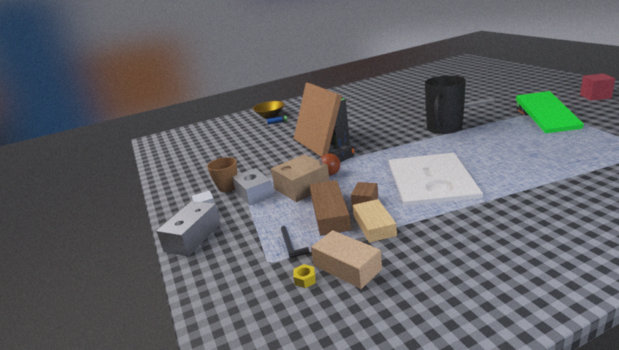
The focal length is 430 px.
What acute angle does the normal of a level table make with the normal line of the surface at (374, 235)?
approx. 90°
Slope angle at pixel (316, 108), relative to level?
approx. 67°
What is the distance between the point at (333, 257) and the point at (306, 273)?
approx. 5 cm
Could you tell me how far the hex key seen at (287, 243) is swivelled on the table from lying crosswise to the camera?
approx. 77°
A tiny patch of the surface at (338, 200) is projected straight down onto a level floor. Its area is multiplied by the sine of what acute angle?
approx. 90°
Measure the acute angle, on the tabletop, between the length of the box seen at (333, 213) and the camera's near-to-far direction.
approx. 2°
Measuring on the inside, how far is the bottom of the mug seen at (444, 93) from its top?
approx. 10 cm
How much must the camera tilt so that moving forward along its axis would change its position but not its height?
approx. 27°
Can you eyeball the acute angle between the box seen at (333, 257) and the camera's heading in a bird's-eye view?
approx. 43°
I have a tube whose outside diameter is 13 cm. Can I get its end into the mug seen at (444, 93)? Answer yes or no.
no
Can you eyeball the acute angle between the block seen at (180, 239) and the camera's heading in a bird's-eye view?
approx. 27°
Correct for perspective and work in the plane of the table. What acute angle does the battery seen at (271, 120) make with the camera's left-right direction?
approx. 6°
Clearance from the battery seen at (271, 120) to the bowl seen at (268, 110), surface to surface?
approx. 2 cm
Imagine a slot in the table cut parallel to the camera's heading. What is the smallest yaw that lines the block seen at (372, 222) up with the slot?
approx. 8°
